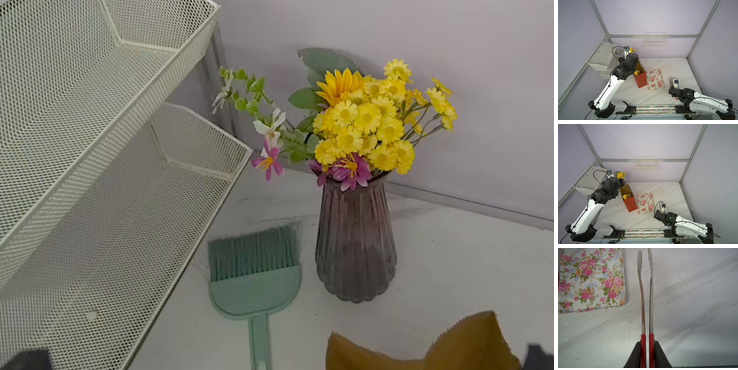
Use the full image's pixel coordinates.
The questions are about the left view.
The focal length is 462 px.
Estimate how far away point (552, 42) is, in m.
0.50
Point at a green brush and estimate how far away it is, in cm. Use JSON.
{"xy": [254, 276], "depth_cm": 61.1}
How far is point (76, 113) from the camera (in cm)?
42.0
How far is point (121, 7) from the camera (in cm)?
45.3
